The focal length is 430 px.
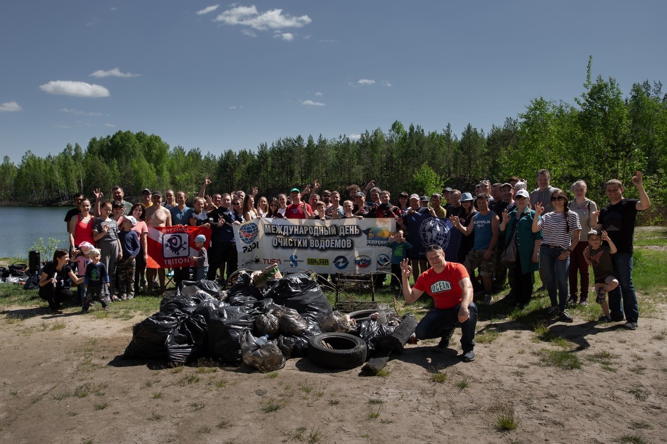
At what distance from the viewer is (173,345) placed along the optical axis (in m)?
5.23

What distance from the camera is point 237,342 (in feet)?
17.4

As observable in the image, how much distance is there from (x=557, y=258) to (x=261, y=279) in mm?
4525

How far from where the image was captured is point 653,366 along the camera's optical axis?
193 inches

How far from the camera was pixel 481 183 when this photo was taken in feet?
27.8

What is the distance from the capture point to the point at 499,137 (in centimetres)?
5838

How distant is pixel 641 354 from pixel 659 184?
19.2m

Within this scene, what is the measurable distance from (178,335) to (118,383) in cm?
85

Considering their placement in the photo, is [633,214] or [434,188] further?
[434,188]

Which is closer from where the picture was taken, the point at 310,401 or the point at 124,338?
the point at 310,401

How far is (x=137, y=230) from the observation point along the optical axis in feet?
29.7

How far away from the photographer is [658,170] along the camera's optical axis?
986 inches

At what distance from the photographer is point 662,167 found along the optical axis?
29.1 metres

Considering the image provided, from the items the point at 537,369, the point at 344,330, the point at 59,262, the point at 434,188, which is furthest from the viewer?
the point at 434,188

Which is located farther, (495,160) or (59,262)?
(495,160)

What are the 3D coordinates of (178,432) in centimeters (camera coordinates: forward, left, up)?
(366, 131, -178)

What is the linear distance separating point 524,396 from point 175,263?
24.8ft

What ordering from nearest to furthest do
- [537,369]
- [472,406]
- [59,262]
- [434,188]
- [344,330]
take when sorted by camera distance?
1. [472,406]
2. [537,369]
3. [344,330]
4. [59,262]
5. [434,188]

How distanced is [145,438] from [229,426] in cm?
68

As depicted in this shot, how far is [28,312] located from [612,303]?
9.80m

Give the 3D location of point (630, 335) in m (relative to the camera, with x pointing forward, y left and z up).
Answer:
(5.84, -4.00, -1.54)

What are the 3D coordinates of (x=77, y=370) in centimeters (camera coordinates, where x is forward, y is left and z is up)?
(508, 300, -175)

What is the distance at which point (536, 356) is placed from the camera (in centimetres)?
531
